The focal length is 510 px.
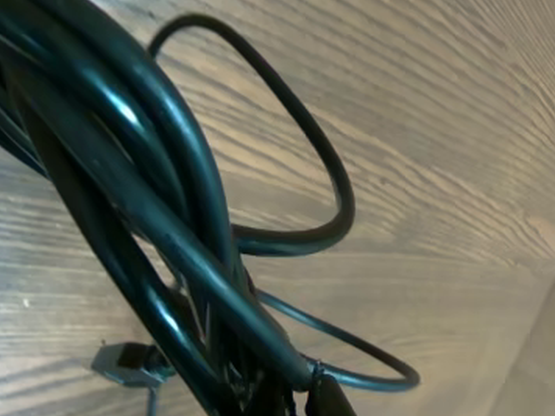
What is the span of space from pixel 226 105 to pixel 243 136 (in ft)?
0.07

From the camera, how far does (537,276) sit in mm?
727

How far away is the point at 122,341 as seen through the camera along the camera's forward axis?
274mm

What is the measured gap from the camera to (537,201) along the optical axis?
0.61 meters

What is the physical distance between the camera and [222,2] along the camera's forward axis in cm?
23.8

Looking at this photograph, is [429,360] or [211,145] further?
[429,360]

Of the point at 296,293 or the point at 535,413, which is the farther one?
the point at 535,413

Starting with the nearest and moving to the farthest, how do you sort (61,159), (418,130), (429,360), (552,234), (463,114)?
(61,159) → (418,130) → (463,114) → (429,360) → (552,234)

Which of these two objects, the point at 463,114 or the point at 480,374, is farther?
the point at 480,374

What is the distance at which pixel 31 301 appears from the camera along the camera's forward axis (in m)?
0.23

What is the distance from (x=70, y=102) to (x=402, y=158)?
33.4cm

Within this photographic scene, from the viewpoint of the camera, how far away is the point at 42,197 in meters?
0.22

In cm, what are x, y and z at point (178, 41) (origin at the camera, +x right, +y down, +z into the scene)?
(-4.4, -7.5, 23.1)

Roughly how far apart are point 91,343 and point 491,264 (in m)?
0.48

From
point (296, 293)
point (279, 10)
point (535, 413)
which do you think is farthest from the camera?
point (535, 413)

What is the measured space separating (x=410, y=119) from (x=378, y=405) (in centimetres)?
31.2

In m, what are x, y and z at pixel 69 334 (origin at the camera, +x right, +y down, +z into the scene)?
(-0.101, 0.062, 0.251)

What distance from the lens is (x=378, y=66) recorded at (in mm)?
326

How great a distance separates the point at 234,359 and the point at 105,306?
0.612 feet

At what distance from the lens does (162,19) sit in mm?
224

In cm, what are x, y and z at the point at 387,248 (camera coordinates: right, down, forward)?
(9.2, 3.4, 41.7)

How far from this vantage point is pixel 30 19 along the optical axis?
2.77 inches

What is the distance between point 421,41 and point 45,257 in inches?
10.64
